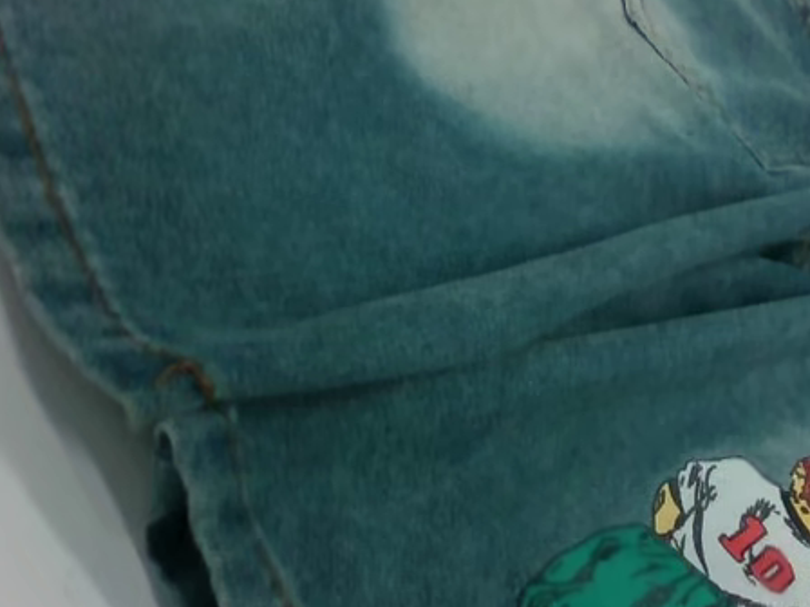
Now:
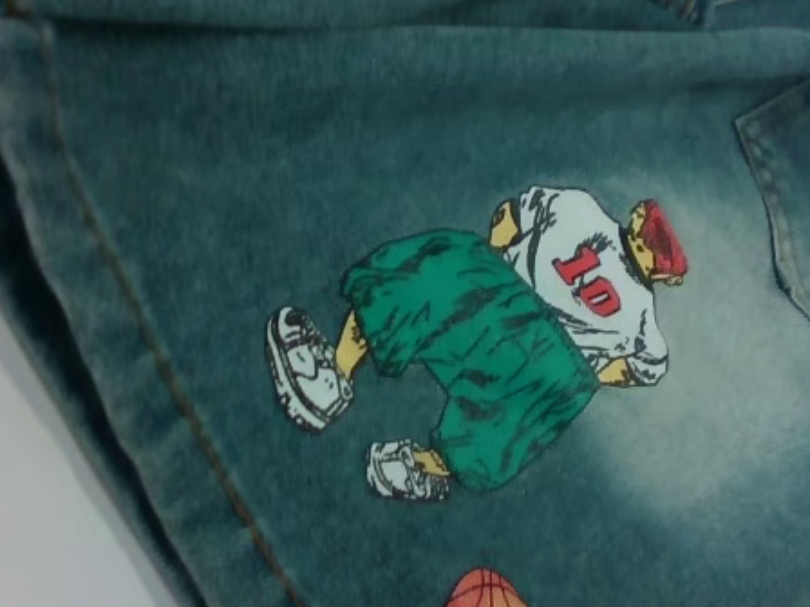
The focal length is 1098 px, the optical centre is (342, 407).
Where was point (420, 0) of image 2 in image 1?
[566, 312]
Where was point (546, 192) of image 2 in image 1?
[703, 465]
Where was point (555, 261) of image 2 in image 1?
[722, 537]
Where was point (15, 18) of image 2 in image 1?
[207, 410]
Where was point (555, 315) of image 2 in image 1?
[734, 603]
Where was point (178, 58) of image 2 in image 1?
[349, 410]
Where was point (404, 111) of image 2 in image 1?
[558, 414]
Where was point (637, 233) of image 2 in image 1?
[799, 495]
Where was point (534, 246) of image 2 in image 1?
[698, 525]
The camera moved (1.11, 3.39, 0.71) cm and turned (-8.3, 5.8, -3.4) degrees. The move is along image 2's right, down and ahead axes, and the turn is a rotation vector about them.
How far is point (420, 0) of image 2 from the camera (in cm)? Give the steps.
Same point in image 1: (566, 312)
Lens distortion: small
Without the rotation = (566, 312) rotated by (8.3, -5.8, 3.4) degrees = (466, 162)
Shift in y = 162 − 0 = 162 px
Pixels from centre = 162 − 407 = -245 px
Depth = (focal length × move down − pixels from centre × move ahead) / shift = (1098 × 3.39 − (-245) × 0.71) / 162 = (3722.22 − (-173.95)) / 162 = 3896.17 / 162 = 24.1 cm
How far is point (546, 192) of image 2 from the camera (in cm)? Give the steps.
Same point in image 1: (703, 465)
Lens distortion: small
Without the rotation = (703, 465) rotated by (8.3, -5.8, 3.4) degrees = (584, 324)
Shift in y = 324 − 192 = 132 px
Pixels from centre = 324 − 407 = -83 px
Depth = (focal length × move down − pixels from centre × move ahead) / shift = (1098 × 3.39 − (-83) × 0.71) / 132 = (3722.22 − (-58.93)) / 132 = 3781.15 / 132 = 28.6 cm
